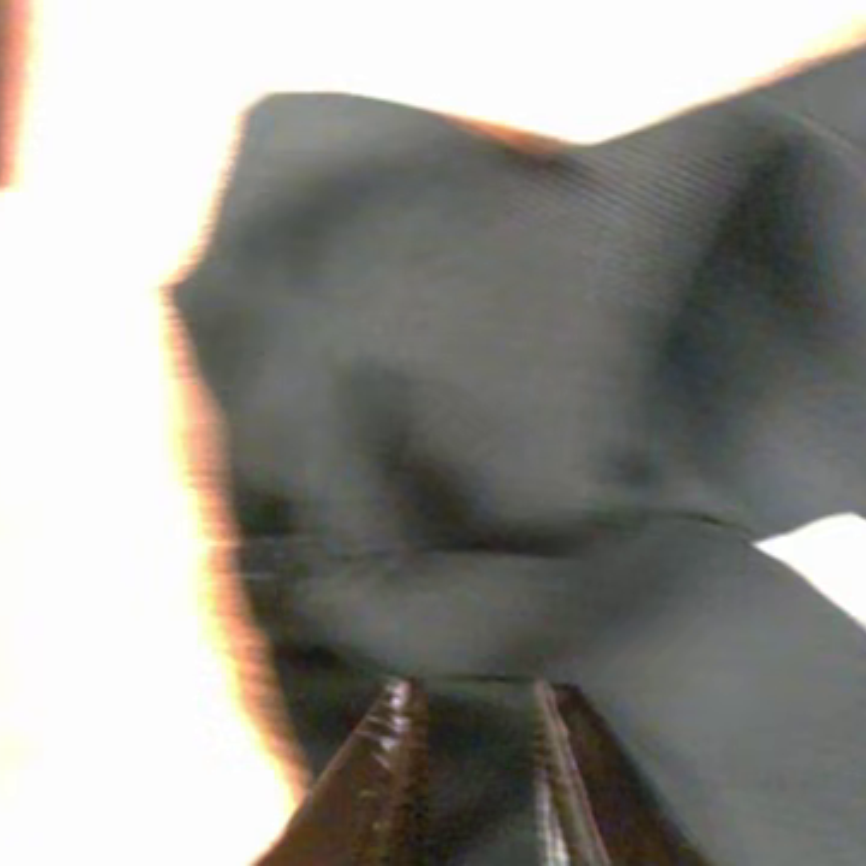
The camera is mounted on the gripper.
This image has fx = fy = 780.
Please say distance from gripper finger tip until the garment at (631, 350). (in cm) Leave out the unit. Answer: 10.5
